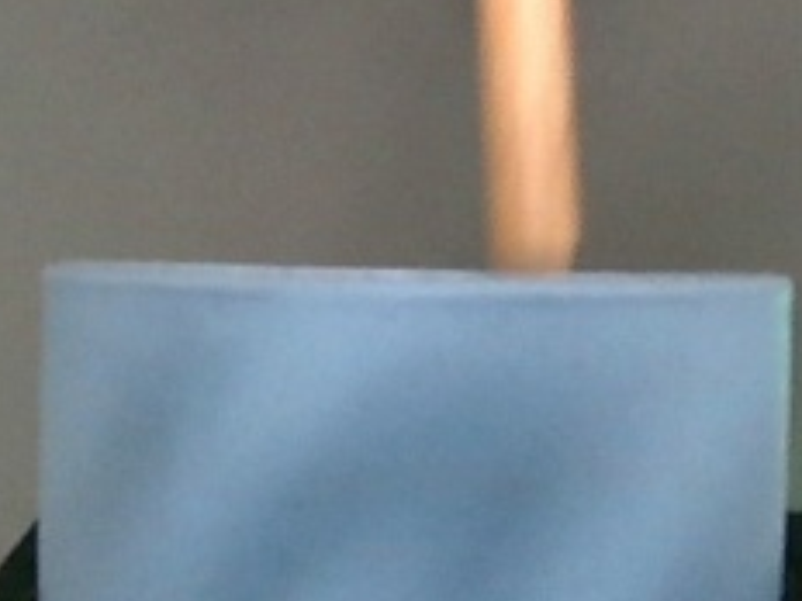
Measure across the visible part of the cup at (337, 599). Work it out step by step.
Real size ≈ 6.5 cm
Edge pixels: (39, 599), (779, 599)
Apparent size = 779 - 39 = 740 px
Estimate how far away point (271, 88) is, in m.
0.487
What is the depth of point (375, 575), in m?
0.099
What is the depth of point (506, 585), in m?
0.100
